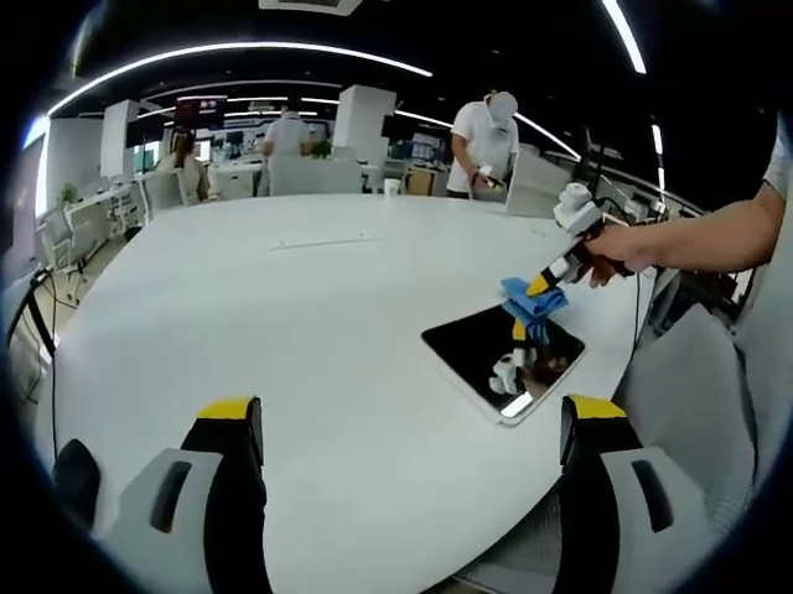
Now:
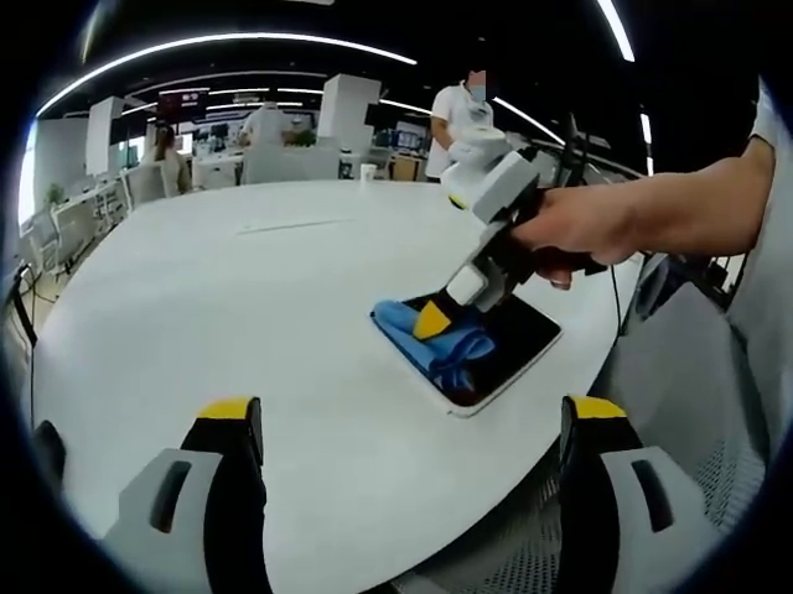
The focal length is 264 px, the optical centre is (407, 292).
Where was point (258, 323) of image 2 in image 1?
[309, 343]
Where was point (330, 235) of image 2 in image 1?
[363, 253]
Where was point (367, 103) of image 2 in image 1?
[383, 114]
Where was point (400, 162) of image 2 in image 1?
[417, 174]
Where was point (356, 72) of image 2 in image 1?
[372, 83]
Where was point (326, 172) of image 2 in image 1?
[347, 185]
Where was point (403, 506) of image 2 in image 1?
[462, 506]
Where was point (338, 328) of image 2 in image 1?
[389, 348]
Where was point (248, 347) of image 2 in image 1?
[303, 366]
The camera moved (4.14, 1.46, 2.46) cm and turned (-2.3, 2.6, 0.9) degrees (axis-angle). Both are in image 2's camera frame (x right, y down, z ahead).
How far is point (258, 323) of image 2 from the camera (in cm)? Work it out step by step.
In image 1: (309, 343)
Lens distortion: too large to triangulate
Estimated depth: about 26.5 cm
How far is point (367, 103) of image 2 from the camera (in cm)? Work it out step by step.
In image 1: (383, 114)
Lens distortion: too large to triangulate
Estimated depth: about 376.2 cm
